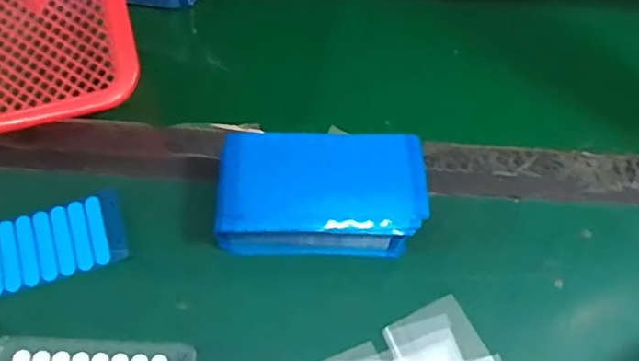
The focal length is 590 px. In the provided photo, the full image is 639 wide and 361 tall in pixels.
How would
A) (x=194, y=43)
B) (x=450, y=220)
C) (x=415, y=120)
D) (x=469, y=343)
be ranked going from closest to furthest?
(x=469, y=343)
(x=450, y=220)
(x=194, y=43)
(x=415, y=120)

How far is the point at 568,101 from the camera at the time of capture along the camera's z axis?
23.48 inches

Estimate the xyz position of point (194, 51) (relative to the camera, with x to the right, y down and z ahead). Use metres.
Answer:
(-0.109, -0.112, 0.509)

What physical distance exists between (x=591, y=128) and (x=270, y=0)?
33.4cm

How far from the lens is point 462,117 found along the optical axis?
0.599m

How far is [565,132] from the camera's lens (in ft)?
1.957

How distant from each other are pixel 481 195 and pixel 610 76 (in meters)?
0.268

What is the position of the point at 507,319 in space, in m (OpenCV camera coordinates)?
(0.121, 0.089, 0.385)

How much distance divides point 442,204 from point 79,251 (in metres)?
0.249

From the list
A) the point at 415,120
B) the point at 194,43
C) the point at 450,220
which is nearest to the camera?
the point at 450,220

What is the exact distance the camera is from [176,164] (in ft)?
1.343

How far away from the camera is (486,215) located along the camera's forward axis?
1.371ft

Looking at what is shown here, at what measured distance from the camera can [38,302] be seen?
364 mm

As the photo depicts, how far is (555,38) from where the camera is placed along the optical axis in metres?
0.611

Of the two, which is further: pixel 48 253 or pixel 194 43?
pixel 194 43

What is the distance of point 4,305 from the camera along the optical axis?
36.1 centimetres

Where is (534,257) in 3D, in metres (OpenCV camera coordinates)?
(0.145, 0.052, 0.408)

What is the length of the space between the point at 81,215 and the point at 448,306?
25.0 centimetres

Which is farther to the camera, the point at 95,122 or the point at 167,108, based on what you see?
the point at 167,108

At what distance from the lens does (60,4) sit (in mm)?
426

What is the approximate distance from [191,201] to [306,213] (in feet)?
0.294

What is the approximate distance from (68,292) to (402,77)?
36.8 centimetres

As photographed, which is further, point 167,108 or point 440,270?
point 167,108
